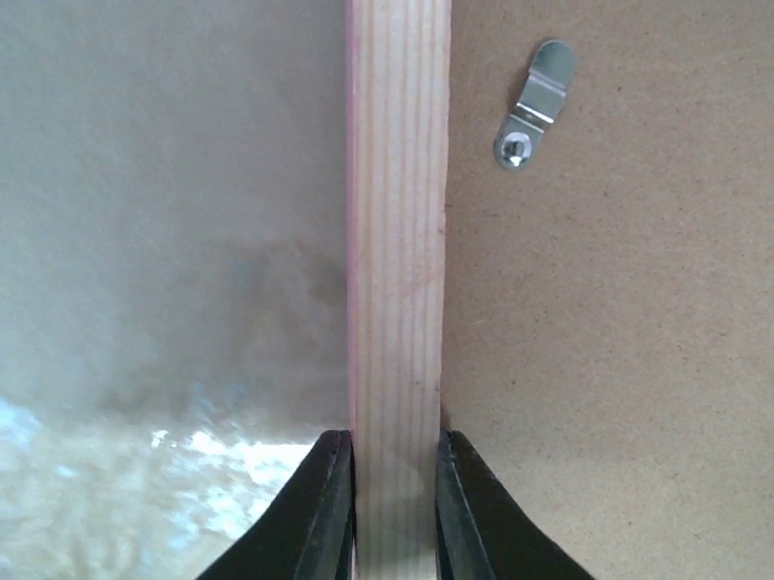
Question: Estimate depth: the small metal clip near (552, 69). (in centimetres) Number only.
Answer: 10.0

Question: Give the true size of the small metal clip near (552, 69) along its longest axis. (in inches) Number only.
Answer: 1.1

